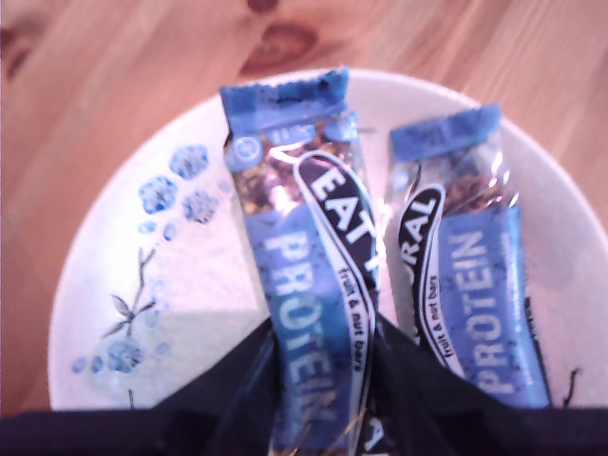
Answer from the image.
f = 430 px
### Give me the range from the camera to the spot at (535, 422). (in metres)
0.055 m

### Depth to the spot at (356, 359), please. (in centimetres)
11.6 cm

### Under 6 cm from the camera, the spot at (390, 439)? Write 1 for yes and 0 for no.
0

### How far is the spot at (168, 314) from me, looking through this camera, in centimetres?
17.3 cm

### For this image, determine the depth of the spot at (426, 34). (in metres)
0.198 m

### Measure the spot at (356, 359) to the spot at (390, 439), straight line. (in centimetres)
2.1 cm

